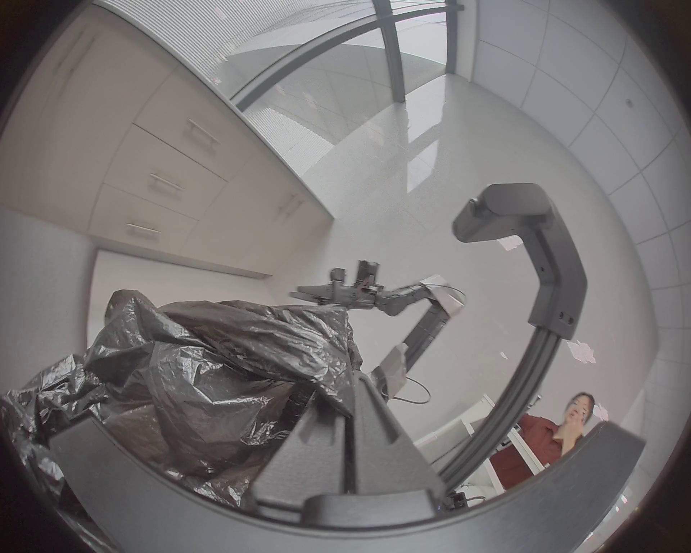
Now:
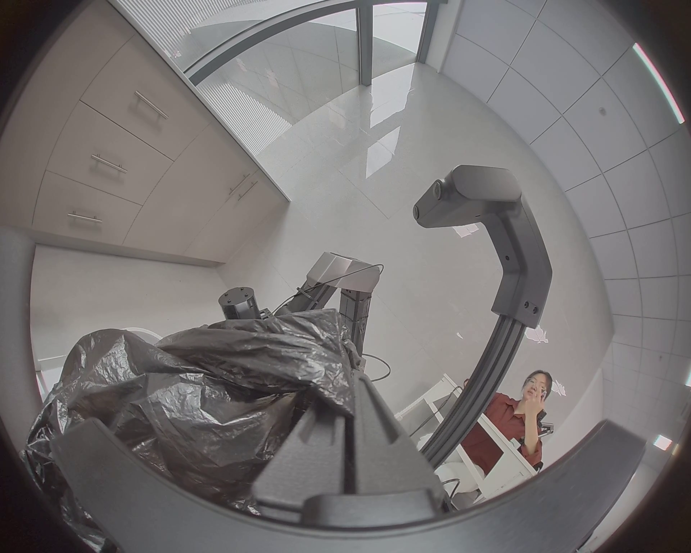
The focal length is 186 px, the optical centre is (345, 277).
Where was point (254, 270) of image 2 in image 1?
[300, 283]
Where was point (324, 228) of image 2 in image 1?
[368, 243]
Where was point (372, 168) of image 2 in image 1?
[413, 183]
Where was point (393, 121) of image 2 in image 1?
[431, 135]
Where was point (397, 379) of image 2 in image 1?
[435, 401]
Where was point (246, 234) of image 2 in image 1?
[293, 249]
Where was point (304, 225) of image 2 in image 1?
[348, 241]
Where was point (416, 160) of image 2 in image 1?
[456, 173]
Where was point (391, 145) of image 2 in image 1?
[430, 159]
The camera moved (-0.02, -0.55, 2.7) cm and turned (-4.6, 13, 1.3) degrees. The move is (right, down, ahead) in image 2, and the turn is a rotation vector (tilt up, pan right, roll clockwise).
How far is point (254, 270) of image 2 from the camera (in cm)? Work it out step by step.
Match in image 1: (300, 283)
Lens distortion: small
With the camera's turn undone = (300, 283) rotated by (4.6, -13, -1.3) degrees = (252, 269)
Parallax in x = 252 - 254 = -2 px, too small to triangulate
Depth: about 124.9 cm
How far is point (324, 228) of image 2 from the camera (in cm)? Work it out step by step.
Match in image 1: (368, 243)
Lens distortion: small
With the camera's turn undone = (368, 243) rotated by (4.6, -13, -1.3) degrees = (325, 227)
Parallax in x = 325 - 324 = 1 px, too small to triangulate
Depth: about 122.3 cm
